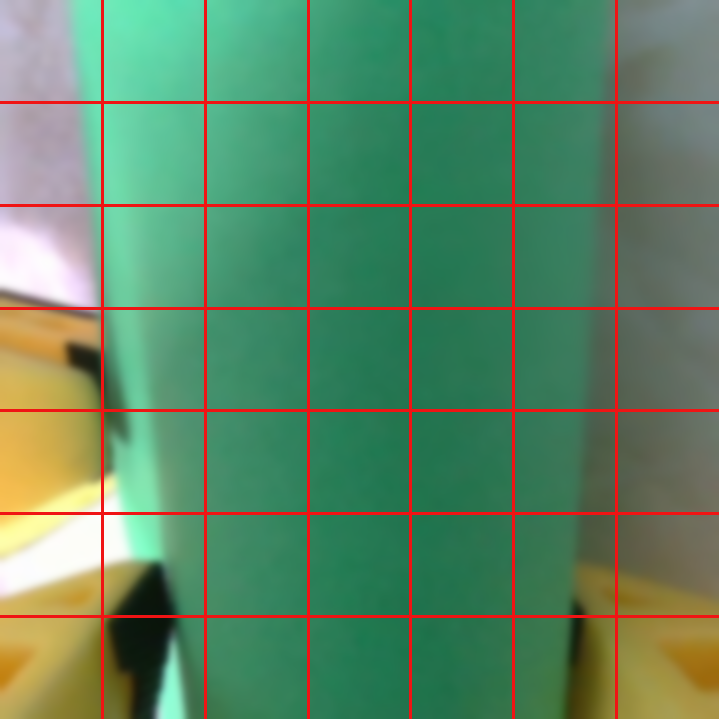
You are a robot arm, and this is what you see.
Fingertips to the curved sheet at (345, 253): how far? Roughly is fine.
57 millimeters.

